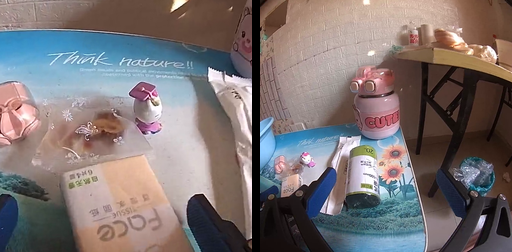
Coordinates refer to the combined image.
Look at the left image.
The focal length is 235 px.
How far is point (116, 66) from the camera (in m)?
0.22
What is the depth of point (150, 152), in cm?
15.0
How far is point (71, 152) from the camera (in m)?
0.14
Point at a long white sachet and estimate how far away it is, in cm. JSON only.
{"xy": [251, 148], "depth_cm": 13.4}
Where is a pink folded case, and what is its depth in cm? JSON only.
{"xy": [8, 118], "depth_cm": 13.5}
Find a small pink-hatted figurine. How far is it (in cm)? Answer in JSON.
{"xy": [146, 110], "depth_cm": 14.3}
